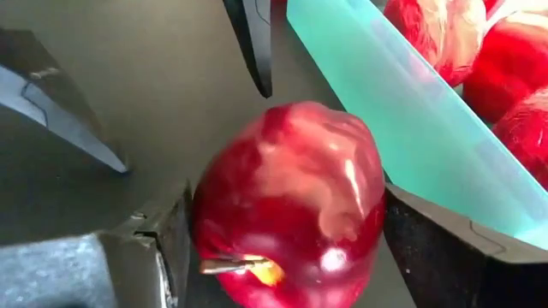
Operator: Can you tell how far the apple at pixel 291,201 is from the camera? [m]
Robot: 0.080 meters
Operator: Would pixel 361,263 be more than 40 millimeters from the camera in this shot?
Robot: yes
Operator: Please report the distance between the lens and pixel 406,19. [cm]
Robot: 18.1 centimeters
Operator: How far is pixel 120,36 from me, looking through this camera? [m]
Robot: 0.198 meters
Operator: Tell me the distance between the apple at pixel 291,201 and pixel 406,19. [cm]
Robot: 16.5 centimeters
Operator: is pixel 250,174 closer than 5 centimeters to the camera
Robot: no
